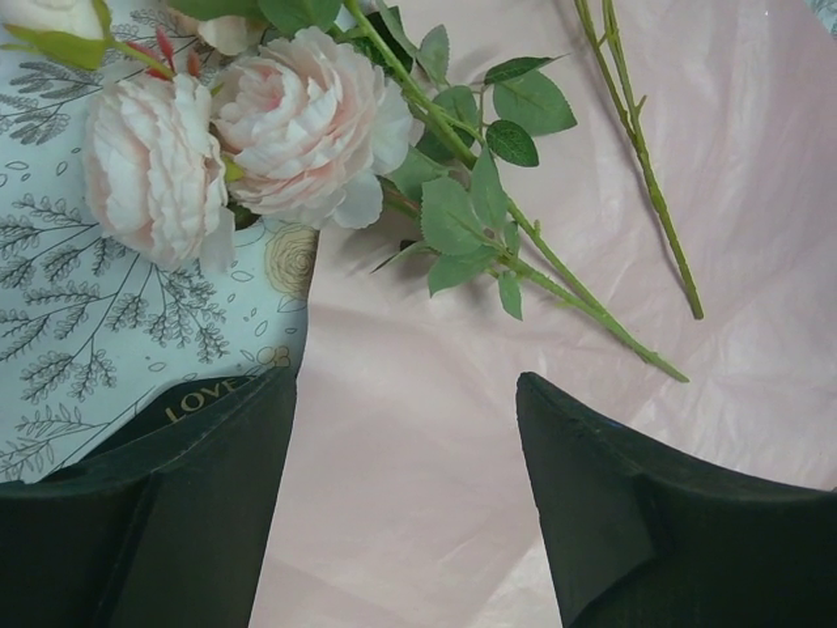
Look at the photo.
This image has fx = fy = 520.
Would the leafy flower stem at (629, 110) remain out ahead of the end effector after it moves 16 inches forward? Return JSON.
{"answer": false}
If you want to line up with the leafy flower stem at (629, 110), is it a left or a right move? Return JSON.
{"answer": "right"}
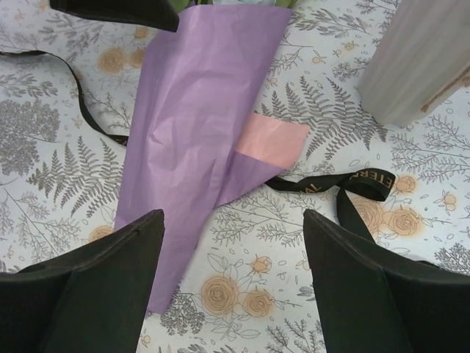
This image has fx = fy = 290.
Would the black ribbon at (371, 183) remain out ahead of the end effector after it moves 2.2 inches forward? Return JSON.
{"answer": true}
If you want to line up with the black ribbon at (371, 183), is it a left or a right move? Return JSON.
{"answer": "right"}
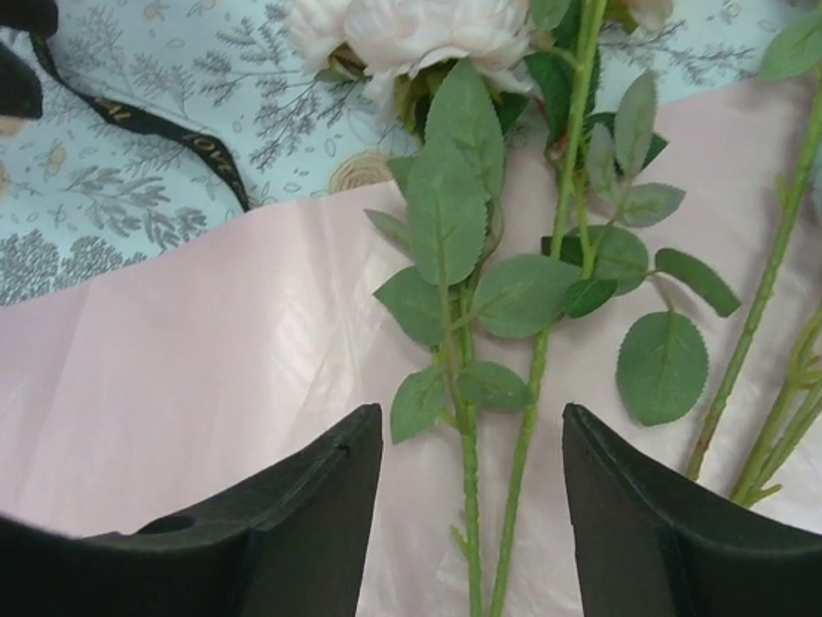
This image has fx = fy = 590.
Would the black ribbon remain out ahead of the end effector after it moves 4 inches forward? Return JSON.
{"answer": true}
If you want to line up with the black ribbon, is it a left or a right move? Return JSON.
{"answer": "left"}
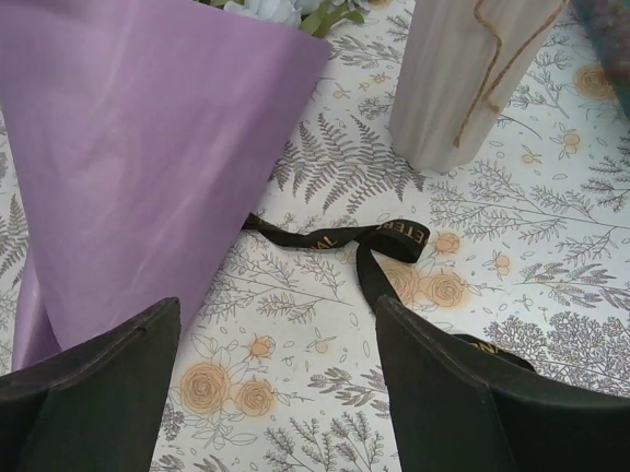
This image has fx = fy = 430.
Would the lilac sheet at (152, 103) remain out ahead of the end effector after it moves 10 inches forward? Return JSON.
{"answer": false}
If you want to line up with the lilac sheet, is it a left or a right move? Return JSON.
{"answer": "left"}
